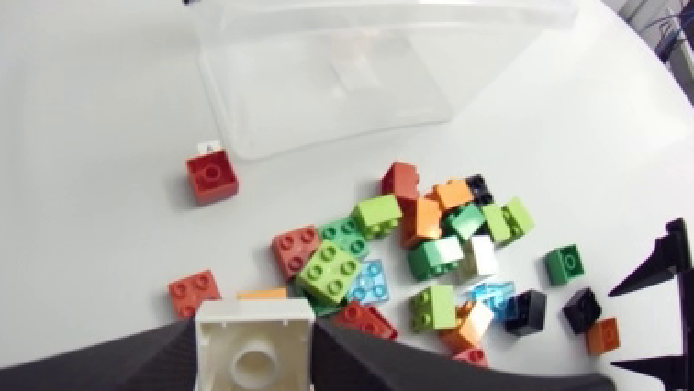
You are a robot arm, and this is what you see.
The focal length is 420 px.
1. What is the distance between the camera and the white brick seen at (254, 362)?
I'd estimate 3.9 inches.
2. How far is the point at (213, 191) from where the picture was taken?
Somewhere near 11.3 inches.
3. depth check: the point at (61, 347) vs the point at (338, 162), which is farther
The point at (338, 162), I'd say.
